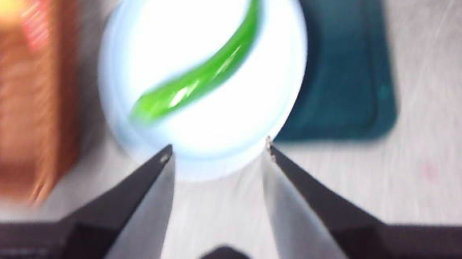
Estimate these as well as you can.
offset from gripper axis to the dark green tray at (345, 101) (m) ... right 0.093 and down 0.037
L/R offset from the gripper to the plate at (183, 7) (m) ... left 0.034
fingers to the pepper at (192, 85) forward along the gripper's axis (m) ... 0.177
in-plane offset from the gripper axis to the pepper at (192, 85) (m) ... left 0.023 and down 0.037
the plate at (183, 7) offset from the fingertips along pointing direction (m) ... 0.239
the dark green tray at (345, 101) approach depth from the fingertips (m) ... 0.143
